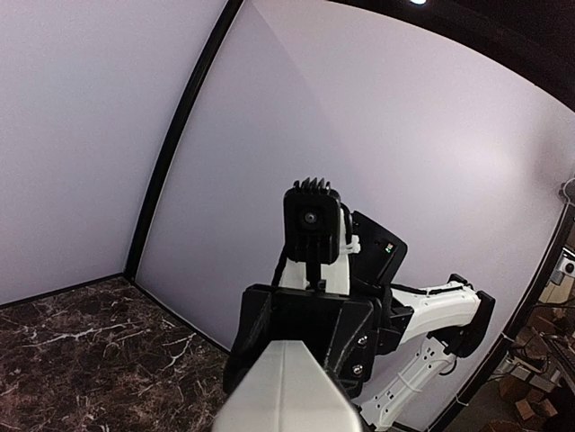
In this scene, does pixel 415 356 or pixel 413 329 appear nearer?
pixel 413 329

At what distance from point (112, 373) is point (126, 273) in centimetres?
44.0

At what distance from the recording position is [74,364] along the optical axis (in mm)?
466

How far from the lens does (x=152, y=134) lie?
2.511 ft

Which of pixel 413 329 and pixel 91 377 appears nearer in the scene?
pixel 413 329

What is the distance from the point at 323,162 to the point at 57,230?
656 mm

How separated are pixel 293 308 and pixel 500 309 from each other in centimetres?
65.4

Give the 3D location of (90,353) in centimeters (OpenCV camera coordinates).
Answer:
(-39.5, 28.2, 51.5)

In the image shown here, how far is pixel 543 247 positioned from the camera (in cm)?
53.4

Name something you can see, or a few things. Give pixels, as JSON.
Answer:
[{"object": "remote", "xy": [286, 387]}]

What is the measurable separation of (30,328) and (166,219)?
1.618 ft

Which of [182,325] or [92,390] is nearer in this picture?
[92,390]

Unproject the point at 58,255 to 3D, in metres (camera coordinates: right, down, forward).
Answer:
(-0.545, 0.093, 0.622)

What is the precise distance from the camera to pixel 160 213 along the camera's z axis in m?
0.871

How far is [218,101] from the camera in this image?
785 millimetres

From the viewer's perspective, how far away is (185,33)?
0.680 meters

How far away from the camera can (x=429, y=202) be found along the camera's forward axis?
628mm

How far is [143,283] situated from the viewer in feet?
2.998
